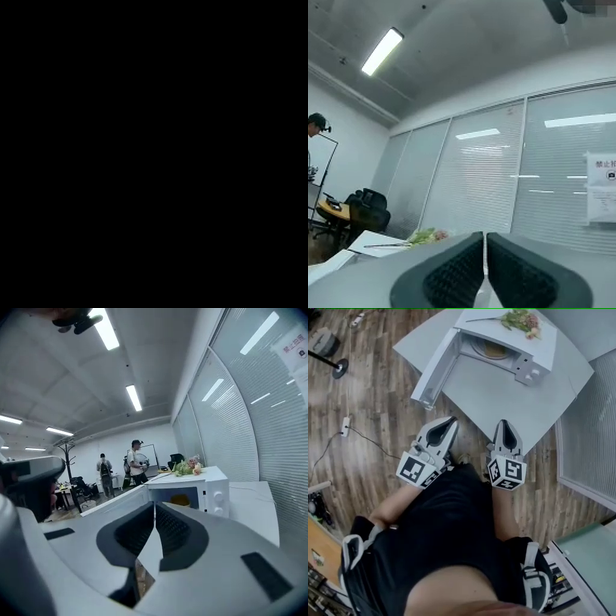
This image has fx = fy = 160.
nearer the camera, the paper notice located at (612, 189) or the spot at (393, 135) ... The paper notice located at (612, 189).
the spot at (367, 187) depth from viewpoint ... 3.79 metres.
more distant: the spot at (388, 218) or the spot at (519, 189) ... The spot at (388, 218).
